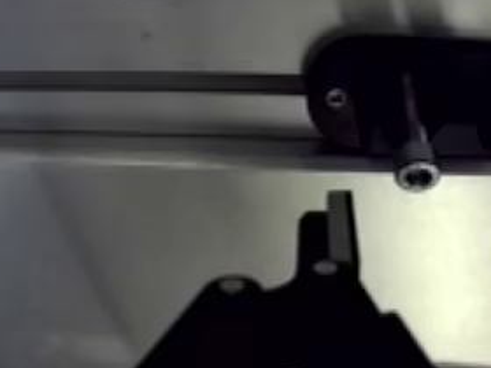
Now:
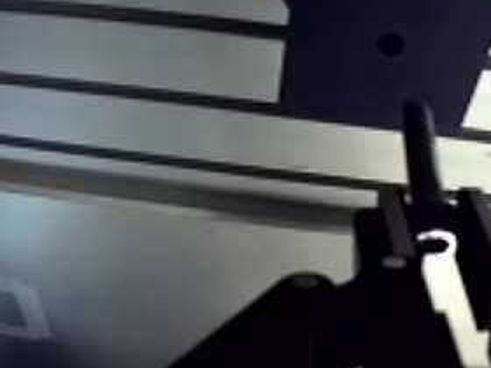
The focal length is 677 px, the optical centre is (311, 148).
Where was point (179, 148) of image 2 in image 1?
out of view
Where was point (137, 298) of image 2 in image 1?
out of view
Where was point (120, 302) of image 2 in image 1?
out of view
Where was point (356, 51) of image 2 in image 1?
out of view
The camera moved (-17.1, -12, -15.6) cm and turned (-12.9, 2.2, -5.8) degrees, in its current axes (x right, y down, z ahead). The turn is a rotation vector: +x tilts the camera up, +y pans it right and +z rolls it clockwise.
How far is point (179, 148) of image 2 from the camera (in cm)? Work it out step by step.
In image 1: out of view, so can't triangulate
Depth by eye ≈ 37.9 cm
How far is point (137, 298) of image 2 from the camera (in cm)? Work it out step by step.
In image 1: out of view, so can't triangulate
Depth by eye ≈ 47.3 cm
